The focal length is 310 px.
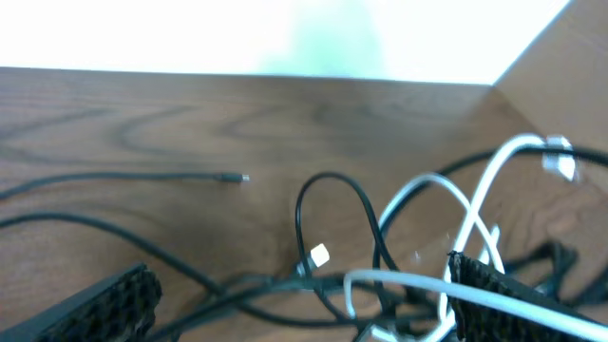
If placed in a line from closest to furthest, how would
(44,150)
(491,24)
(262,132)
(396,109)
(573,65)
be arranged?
(44,150), (262,132), (396,109), (491,24), (573,65)

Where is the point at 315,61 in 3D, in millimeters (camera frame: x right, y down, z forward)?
(14, -168, 472)

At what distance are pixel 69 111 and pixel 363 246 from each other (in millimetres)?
318

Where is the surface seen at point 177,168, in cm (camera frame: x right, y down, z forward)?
(-12.5, -0.3, 29.8)

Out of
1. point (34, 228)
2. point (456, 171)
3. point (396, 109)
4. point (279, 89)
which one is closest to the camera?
point (34, 228)

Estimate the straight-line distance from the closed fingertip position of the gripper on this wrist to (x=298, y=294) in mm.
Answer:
183

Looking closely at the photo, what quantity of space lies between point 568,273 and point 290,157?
0.406 meters

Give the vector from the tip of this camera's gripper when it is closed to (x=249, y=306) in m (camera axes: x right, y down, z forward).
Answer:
(-0.044, 0.073, 0.148)

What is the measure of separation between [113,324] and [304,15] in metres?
0.411

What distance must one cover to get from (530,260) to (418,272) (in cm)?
19.1

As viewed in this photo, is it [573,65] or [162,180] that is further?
[573,65]

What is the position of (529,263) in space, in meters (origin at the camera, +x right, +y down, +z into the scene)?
(0.289, 0.120, 0.396)

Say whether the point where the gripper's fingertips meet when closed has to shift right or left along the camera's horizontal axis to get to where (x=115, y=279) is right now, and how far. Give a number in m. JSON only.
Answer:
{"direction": "left", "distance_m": 0.048}

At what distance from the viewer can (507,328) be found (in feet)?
0.233

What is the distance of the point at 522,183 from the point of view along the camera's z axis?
517mm

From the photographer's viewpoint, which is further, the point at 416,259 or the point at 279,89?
the point at 279,89

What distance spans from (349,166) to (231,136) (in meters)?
0.148

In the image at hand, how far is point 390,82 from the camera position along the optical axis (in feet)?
1.888

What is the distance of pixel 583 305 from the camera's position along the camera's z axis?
383mm

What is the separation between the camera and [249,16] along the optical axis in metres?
0.374

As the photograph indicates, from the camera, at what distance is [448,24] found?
0.528 meters

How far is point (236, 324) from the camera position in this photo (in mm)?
232

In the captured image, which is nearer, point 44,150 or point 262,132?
point 44,150

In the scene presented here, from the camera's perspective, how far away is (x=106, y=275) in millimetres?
222

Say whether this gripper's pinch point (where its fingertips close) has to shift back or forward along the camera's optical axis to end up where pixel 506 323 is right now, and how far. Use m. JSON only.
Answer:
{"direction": "back", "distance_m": 0.024}

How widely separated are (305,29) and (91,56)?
259 millimetres

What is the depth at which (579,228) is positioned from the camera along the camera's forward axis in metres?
0.493
